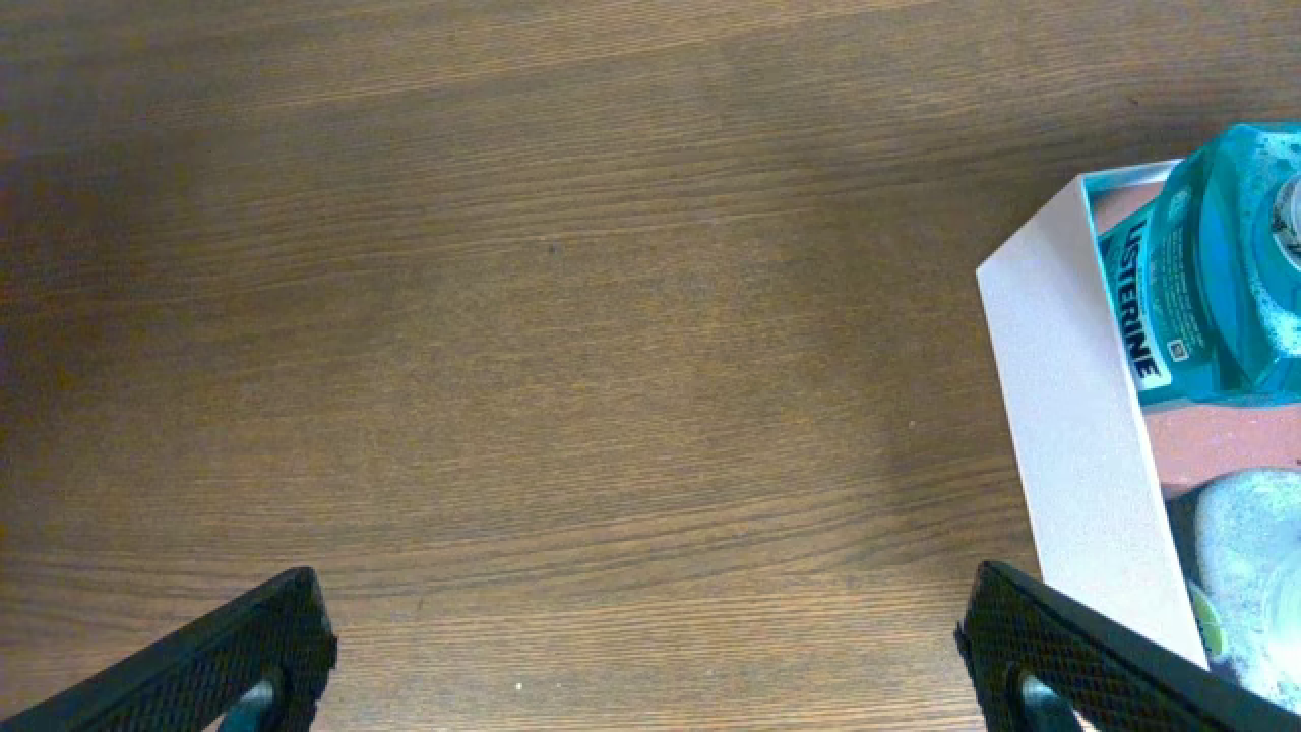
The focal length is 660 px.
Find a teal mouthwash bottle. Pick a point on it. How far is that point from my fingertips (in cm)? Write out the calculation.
Where the fingertips would meet: at (645, 601), depth: about 9.5 cm
Teal mouthwash bottle: at (1204, 251), depth: about 17.7 cm
Ahead = object depth - fingertip depth = 17.7 - 9.5 = 8.2 cm
Right of the fingertips: about 15.1 cm
Down from the fingertips: about -6.5 cm
Total distance = sqrt(ahead^2 + right^2 + down^2) = sqrt(8.2^2 + 15.1^2 + (-6.5)^2) = 18.4 cm
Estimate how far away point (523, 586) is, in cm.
30.3
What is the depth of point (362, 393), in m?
0.33
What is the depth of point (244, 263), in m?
0.36
